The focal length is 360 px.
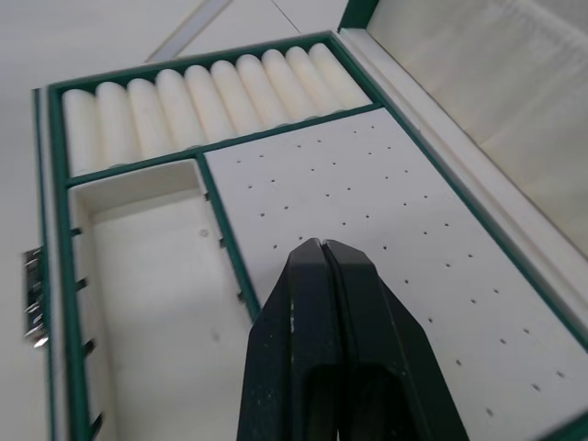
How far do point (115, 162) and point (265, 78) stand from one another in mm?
88

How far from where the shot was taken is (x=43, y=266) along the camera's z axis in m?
0.118

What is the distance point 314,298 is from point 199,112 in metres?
0.134

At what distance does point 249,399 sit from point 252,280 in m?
0.064

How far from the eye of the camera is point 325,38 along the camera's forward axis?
0.204 metres

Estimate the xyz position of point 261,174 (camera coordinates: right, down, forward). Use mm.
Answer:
(-13, -19, 148)

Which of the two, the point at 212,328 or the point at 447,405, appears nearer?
the point at 447,405

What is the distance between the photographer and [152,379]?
0.115 metres

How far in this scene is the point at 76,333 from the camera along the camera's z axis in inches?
4.29

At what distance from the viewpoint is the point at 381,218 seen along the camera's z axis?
138mm

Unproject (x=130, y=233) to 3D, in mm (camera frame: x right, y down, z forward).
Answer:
(-66, 6, 145)

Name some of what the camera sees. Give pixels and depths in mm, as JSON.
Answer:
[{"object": "flat perforated panel", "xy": [387, 211], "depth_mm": 139}]

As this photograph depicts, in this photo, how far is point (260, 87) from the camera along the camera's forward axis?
0.183 metres

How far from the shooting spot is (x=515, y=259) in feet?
0.424

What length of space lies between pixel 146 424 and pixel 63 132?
0.127 metres

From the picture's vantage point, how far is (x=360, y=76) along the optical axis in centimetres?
18.5

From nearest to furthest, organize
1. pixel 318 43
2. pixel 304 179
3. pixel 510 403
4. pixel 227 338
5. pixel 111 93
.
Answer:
pixel 510 403 → pixel 227 338 → pixel 304 179 → pixel 111 93 → pixel 318 43
